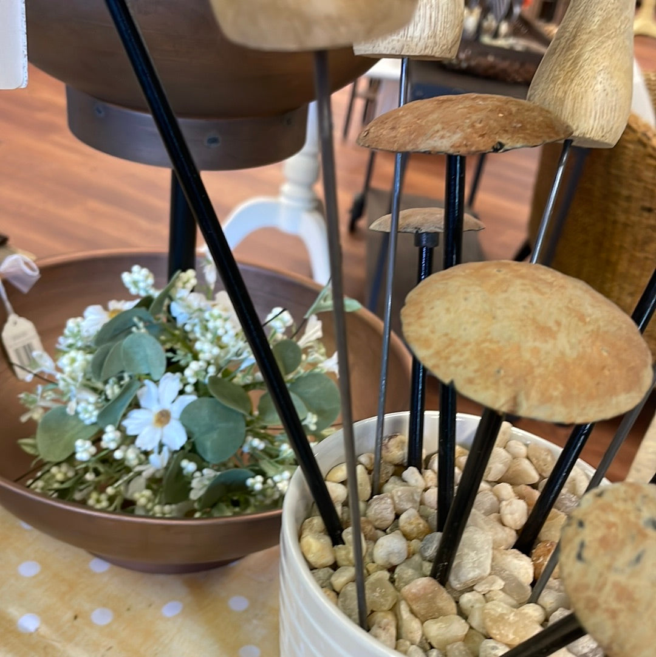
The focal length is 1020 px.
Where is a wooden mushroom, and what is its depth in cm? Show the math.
Pixel: (527, 341)
Opposite edges: (405, 304), (649, 379)
Span in the image = sqrt((649 - 405)^2 + (379 - 304)^2) = 255 px
Real span ≈ 9.3 cm
Distance = focal length * real span / span in the image = 1020 * 9.3 / 255 = 37.2 cm
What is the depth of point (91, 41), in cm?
57.6
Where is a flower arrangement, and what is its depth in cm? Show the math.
Pixel: (174, 404)
Opposite edges: (19, 440), (331, 380)
Span in the image = sqrt((331 - 19)^2 + (440 - 380)^2) = 318 px
Real span ≈ 21.6 cm
Distance = focal length * real span / span in the image = 1020 * 21.6 / 318 = 69.3 cm
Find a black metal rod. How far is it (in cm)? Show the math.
Pixel: (338, 314)
Opposite edges: (322, 50), (362, 625)
Span in the image = sqrt((362 - 322)^2 + (625 - 50)^2) = 576 px
Real span ≈ 20.6 cm
Distance = focal length * real span / span in the image = 1020 * 20.6 / 576 = 36.5 cm
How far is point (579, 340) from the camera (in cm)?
37.6
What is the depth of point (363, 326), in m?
0.843
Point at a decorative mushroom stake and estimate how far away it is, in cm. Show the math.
Pixel: (460, 143)
Opposite edges: (440, 530), (469, 93)
Span in the image = sqrt((469 - 440)^2 + (530 - 93)^2) = 438 px
Real span ≈ 17.8 cm
Distance = focal length * real span / span in the image = 1020 * 17.8 / 438 = 41.5 cm
